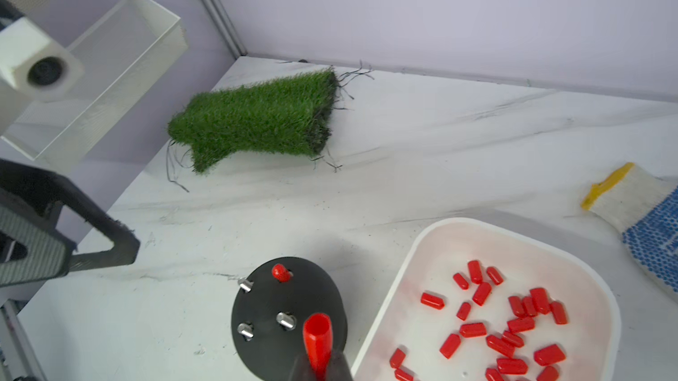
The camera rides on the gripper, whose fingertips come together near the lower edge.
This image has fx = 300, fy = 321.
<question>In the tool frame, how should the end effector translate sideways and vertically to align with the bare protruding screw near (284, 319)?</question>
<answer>left 0.030 m and down 0.120 m</answer>
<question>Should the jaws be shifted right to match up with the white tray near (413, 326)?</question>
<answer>yep</answer>
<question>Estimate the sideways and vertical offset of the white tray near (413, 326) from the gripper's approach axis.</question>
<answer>right 0.104 m and down 0.178 m</answer>
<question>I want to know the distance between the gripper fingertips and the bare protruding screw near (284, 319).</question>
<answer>0.180 m</answer>
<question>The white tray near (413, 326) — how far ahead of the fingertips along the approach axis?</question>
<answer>0.176 m</answer>
